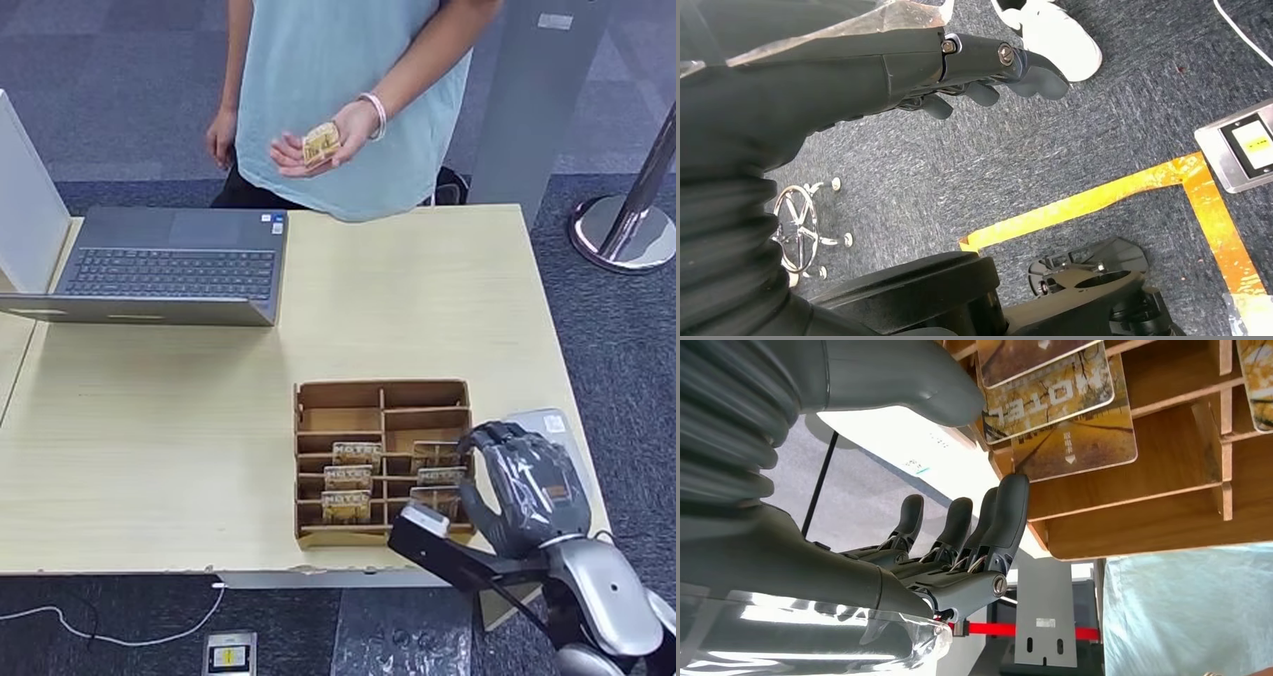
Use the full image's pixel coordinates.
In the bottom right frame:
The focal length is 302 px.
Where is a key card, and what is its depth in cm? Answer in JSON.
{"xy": [1058, 389], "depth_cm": 12.2}
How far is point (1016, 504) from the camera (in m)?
0.144
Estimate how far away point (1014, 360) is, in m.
0.116
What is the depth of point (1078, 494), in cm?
17.5
